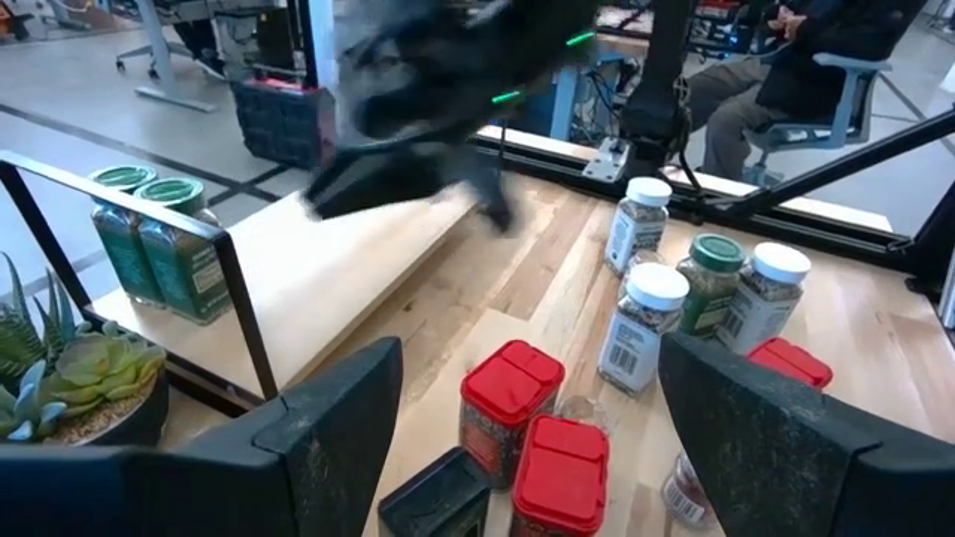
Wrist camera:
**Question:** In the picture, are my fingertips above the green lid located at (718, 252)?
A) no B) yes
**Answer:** A

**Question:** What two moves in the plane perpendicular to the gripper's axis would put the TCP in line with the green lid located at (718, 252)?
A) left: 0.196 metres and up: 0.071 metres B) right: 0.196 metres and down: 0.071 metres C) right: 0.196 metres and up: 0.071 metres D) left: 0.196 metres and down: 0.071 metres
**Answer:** B

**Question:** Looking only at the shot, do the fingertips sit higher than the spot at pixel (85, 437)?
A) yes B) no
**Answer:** A

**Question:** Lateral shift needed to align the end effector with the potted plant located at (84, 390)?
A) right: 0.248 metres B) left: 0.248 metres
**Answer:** B

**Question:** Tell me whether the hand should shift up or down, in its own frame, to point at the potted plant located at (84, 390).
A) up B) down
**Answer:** B

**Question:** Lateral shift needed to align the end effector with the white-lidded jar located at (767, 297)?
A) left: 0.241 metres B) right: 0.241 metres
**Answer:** B

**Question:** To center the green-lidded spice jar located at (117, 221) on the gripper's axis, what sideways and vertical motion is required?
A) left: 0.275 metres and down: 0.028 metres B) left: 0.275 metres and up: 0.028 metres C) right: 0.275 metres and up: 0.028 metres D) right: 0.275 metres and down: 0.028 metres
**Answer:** A

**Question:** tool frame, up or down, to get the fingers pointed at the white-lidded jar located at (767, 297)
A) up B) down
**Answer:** B

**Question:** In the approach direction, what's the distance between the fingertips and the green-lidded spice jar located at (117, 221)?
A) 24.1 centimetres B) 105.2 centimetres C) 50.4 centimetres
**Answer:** A

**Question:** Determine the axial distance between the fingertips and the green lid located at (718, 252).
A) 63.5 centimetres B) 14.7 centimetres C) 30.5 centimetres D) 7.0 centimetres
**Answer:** C

